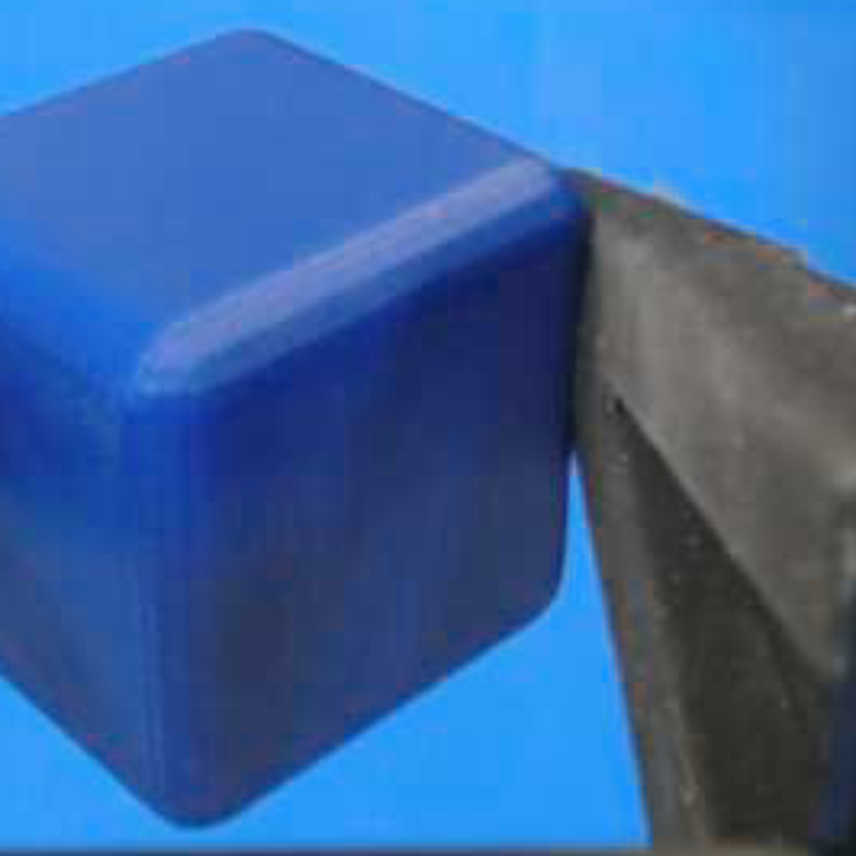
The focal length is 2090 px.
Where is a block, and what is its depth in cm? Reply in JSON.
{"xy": [214, 410], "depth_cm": 13.0}
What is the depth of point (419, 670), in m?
0.154
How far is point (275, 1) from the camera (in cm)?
51.3
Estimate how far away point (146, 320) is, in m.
0.132
